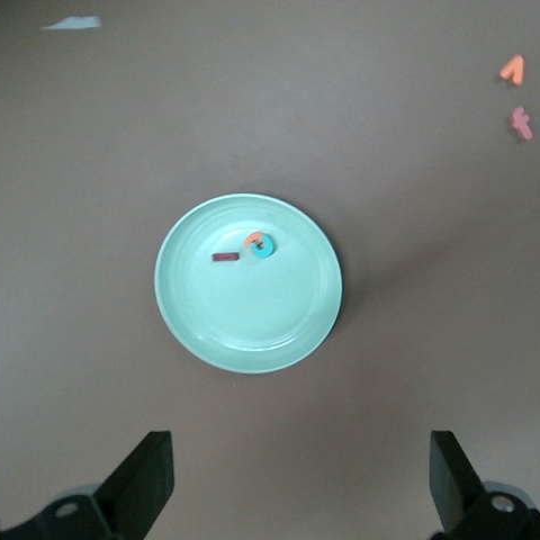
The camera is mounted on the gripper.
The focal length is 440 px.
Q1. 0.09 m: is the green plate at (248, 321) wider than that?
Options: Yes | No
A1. Yes

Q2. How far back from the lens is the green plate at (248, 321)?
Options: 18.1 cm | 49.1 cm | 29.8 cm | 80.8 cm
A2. 49.1 cm

